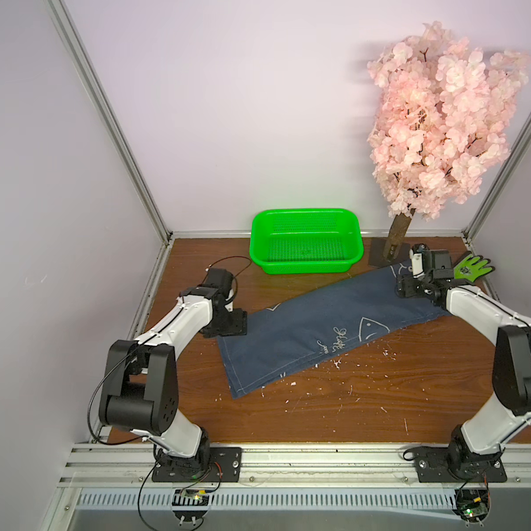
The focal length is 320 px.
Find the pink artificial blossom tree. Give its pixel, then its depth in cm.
(444, 112), 68.4 cm
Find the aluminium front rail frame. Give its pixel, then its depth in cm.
(289, 466), 76.1 cm
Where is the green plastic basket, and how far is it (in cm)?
(288, 240), 121.1 cm
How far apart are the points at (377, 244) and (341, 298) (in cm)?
29.0
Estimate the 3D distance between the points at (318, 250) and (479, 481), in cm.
78.1
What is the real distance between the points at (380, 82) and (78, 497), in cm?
115.2
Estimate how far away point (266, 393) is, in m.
0.856
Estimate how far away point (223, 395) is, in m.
0.859
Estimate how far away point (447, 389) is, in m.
0.870
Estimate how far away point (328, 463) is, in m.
0.762
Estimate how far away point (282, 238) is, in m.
1.208
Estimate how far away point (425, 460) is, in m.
0.749
